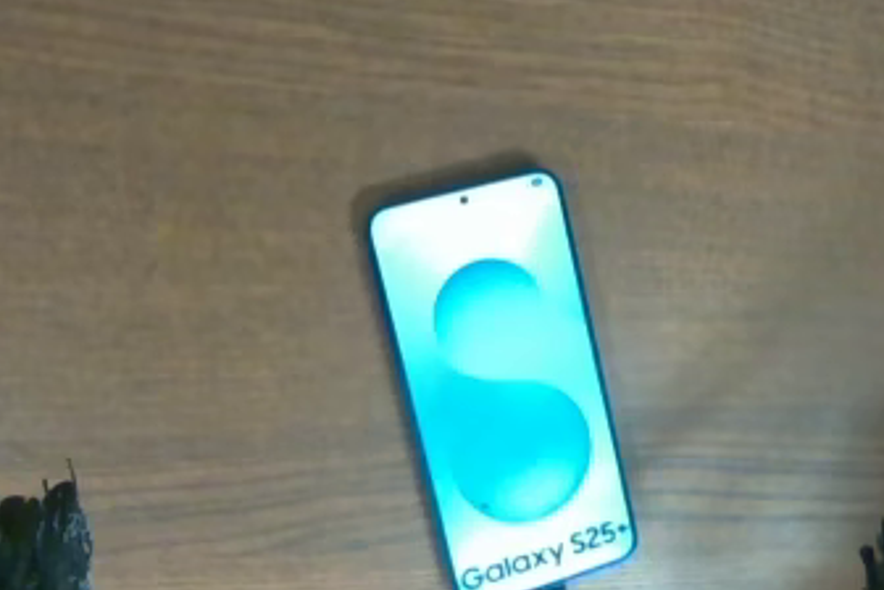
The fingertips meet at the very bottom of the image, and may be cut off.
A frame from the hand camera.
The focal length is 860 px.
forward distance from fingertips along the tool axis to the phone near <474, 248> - 21.4 centimeters.
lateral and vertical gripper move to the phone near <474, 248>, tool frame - 0.8 centimeters left; 6.3 centimeters down.
